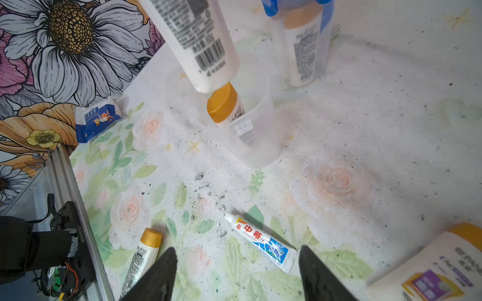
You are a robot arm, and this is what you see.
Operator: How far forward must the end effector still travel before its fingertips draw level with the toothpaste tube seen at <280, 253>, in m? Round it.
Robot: The toothpaste tube seen at <280, 253>: 0.08 m.
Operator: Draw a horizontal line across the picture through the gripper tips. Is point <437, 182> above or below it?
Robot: Point <437, 182> appears above the gripper tips in the picture.
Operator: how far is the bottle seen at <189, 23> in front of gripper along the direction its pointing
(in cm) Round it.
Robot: 5 cm more.
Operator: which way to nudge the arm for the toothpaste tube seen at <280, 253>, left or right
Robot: I'm going with right.
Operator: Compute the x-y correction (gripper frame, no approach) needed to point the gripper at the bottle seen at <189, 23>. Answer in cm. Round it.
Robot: Move 3 cm left and 11 cm up.
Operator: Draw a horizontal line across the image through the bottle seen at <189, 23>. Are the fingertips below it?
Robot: Yes.
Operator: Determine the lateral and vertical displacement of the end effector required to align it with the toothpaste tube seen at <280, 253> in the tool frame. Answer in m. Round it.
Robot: You'd move 0.05 m right and 0.11 m down.
